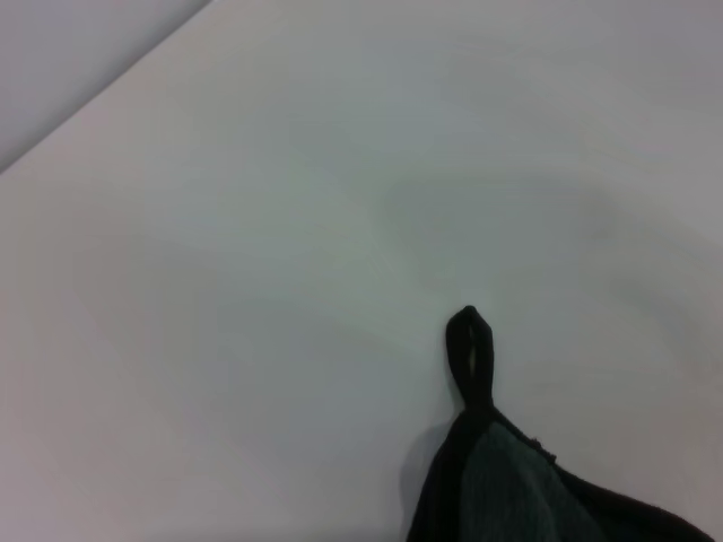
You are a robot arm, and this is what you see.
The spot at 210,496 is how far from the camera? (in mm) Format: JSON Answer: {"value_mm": 232}
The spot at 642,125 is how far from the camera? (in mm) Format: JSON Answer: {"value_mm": 333}
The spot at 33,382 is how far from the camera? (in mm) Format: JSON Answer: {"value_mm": 254}
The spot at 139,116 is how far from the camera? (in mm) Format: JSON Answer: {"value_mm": 331}
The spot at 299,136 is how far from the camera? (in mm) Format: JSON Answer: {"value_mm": 327}
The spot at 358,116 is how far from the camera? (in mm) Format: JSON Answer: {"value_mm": 334}
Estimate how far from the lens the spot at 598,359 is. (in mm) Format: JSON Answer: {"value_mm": 262}
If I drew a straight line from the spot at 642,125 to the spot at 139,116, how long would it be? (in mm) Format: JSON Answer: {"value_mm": 240}
